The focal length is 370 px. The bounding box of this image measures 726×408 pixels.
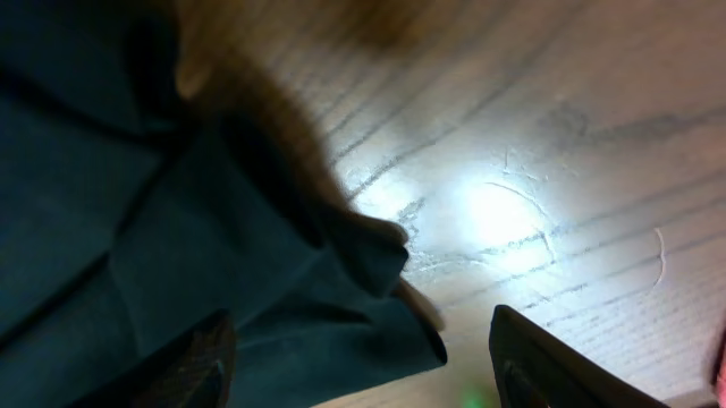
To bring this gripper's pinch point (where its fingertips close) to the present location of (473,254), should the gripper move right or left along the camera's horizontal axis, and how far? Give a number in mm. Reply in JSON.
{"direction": "right", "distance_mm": 46}

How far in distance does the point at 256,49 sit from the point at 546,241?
12.6cm

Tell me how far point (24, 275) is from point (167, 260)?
0.088 metres

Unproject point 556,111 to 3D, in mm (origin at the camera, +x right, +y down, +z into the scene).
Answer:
(63, -29, 117)

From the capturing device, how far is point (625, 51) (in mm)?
107

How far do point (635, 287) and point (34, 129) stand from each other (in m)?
0.221

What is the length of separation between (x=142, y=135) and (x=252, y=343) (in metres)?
0.101

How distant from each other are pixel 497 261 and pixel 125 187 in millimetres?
139

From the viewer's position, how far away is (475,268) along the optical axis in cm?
15.2

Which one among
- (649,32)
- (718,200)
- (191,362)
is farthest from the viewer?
(718,200)

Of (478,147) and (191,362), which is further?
(478,147)

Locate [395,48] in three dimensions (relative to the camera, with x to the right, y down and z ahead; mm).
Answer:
(11, -46, 110)

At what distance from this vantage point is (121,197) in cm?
12.2

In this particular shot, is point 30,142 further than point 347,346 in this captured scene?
No

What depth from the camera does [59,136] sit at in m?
0.105

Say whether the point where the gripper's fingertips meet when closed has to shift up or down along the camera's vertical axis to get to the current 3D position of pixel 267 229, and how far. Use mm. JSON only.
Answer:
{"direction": "up", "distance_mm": 27}

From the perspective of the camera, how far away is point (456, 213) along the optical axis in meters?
0.139

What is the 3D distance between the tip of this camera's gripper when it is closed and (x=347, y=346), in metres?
0.078

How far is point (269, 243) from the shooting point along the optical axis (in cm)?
10.6

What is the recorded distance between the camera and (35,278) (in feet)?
0.511

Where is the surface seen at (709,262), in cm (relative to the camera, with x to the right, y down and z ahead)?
(13.8, 2.4, 14.4)

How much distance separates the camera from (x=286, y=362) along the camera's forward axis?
177 mm

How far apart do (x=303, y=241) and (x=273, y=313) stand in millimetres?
57

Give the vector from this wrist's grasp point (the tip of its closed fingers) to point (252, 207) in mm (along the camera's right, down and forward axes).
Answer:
(-29, -33, 7)

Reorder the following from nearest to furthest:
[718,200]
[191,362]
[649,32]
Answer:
[191,362] → [649,32] → [718,200]

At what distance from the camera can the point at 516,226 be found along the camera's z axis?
141 millimetres

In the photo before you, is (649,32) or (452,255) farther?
(452,255)
